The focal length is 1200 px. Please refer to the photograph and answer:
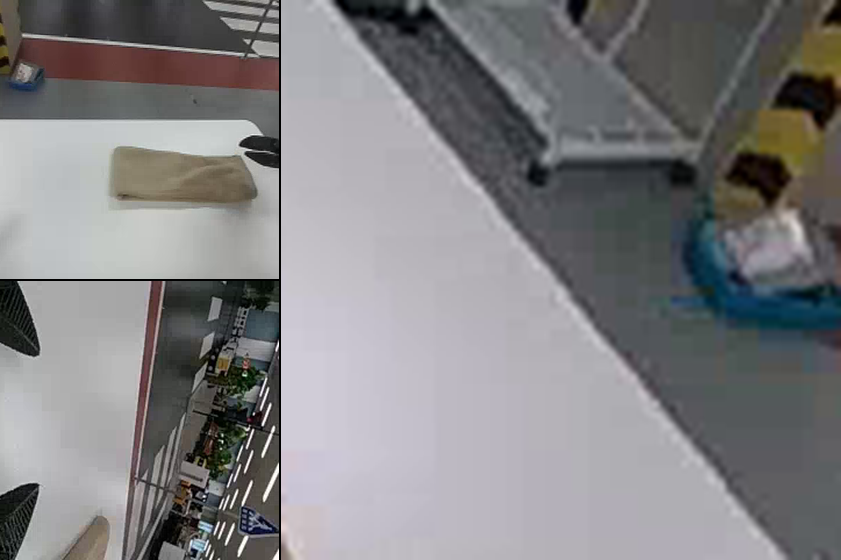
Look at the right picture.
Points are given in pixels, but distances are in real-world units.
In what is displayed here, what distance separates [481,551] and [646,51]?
227.1cm

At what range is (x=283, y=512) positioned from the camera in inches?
14.05

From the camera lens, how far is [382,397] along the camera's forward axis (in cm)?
41.4

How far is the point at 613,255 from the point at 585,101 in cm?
40.9

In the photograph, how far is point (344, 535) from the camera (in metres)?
0.359

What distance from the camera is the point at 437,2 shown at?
2.479m

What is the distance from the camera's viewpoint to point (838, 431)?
80.92 inches

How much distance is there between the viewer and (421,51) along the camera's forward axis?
2.448 metres

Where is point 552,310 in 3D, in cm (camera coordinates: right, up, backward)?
(-0.4, -1.3, -49.7)

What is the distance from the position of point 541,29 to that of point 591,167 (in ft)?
1.275

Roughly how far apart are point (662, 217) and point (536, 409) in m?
1.942

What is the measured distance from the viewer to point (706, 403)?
1951 millimetres

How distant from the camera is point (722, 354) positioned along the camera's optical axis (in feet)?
6.839

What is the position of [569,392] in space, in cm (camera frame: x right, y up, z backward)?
(0.2, -4.4, -46.1)

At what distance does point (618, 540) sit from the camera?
41.1 cm

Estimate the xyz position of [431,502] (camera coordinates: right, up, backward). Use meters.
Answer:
(-0.043, -0.073, -0.386)
